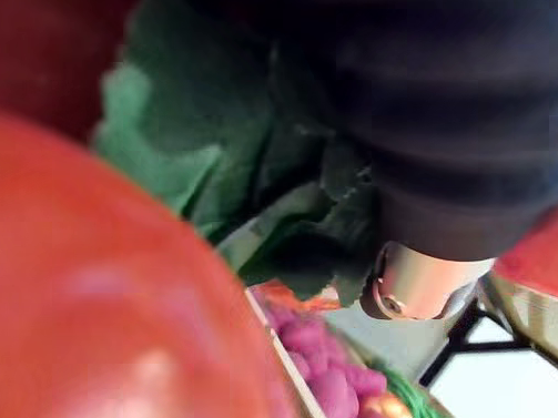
distance from camera to the spot at pixel x=89, y=366:
102 millimetres
the spot at pixel x=127, y=407 depth value:
102 millimetres
the spot at pixel x=6, y=383 to the spot at pixel x=90, y=380 straight line:
21 millimetres
real distance the spot at pixel x=127, y=407 to the spot at pixel x=34, y=336:
35 millimetres
the spot at pixel x=88, y=363 z-depth:
102 millimetres
range the spot at pixel x=89, y=366 to the spot at pixel x=66, y=380:
7 millimetres
the spot at pixel x=6, y=383 z distance from camera:
92 millimetres
camera range to the spot at pixel x=34, y=336:
101 millimetres
